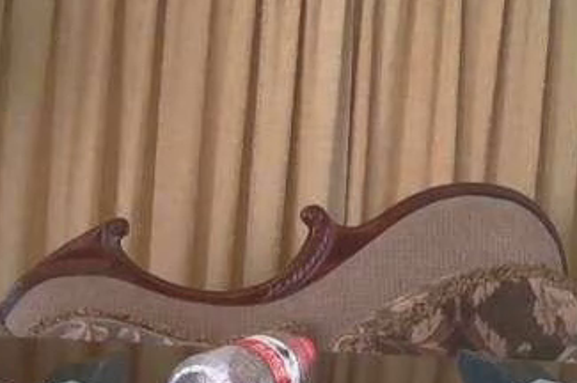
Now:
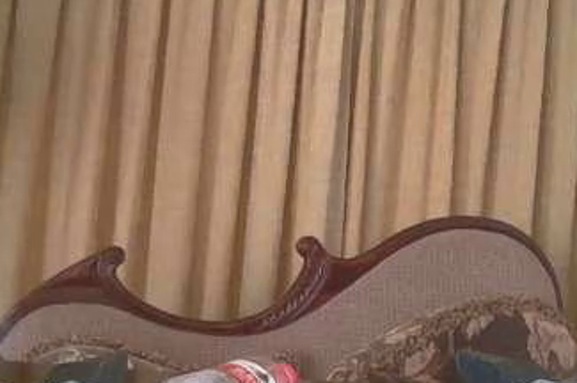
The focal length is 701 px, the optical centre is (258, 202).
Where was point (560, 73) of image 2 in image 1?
[565, 36]
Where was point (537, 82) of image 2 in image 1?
[541, 45]
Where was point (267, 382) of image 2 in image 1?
[287, 356]
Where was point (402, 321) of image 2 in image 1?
[408, 289]
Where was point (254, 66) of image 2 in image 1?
[255, 33]
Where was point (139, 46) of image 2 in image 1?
[138, 15]
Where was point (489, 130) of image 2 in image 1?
[493, 95]
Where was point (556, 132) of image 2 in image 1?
[561, 96]
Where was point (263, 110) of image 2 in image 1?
[265, 78]
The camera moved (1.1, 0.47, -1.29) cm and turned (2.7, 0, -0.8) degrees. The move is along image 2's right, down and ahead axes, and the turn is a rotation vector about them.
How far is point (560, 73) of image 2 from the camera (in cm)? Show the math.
Match in image 1: (565, 36)
Lens distortion: small
With the camera's turn undone = (565, 36) rotated by (-2.7, 0, 0.8) degrees = (564, 75)
Parallax in x = 564 − 560 = 4 px, too small to triangulate
Estimated depth ≈ 278.2 cm
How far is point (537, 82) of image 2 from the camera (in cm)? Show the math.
Match in image 1: (541, 45)
Lens distortion: small
With the camera's turn undone = (541, 45) rotated by (-2.7, 0, 0.8) degrees = (540, 83)
Parallax in x = 540 − 537 = 3 px, too small to triangulate
Estimated depth ≈ 273.3 cm
